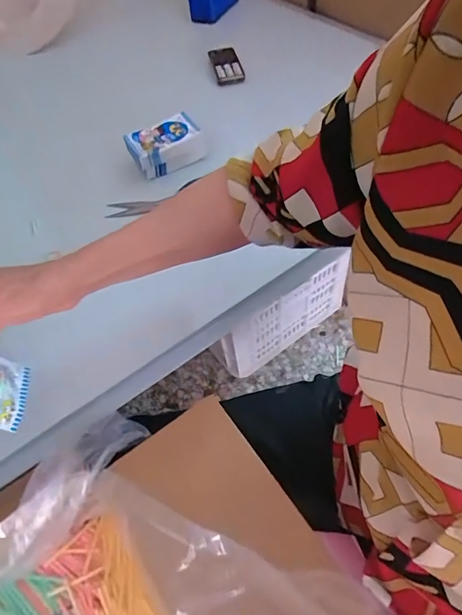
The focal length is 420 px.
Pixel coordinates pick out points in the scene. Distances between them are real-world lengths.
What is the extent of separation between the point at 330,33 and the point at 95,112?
668 mm

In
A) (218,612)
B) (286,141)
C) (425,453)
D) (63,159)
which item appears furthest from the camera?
(63,159)

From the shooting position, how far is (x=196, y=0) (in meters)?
1.096

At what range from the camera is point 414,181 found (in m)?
0.223

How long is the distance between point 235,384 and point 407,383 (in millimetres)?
966

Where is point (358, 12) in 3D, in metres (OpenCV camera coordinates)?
(0.335, -0.776, 1.096)

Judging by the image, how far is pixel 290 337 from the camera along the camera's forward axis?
1223 mm

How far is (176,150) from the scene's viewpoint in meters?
0.655

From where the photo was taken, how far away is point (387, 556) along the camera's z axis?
1.014ft

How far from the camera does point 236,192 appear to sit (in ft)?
1.307

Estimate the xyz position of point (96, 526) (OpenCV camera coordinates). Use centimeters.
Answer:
(-13.9, 22.9, 44.2)

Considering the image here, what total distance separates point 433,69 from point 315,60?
1138 millimetres

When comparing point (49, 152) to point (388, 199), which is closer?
point (388, 199)

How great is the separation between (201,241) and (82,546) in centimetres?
33.2

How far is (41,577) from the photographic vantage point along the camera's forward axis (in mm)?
408

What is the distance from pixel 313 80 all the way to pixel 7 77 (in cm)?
82.3

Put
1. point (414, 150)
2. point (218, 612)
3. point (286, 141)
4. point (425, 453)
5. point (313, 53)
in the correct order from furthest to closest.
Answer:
point (313, 53)
point (286, 141)
point (218, 612)
point (425, 453)
point (414, 150)

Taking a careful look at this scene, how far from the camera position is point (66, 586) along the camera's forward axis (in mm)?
402

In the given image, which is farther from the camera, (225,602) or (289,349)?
(289,349)

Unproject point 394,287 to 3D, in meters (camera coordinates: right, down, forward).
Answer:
(0.103, -0.013, 0.259)

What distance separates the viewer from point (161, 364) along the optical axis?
20.05 inches

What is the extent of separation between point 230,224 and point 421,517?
11.51 inches

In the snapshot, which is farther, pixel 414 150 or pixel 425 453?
pixel 425 453
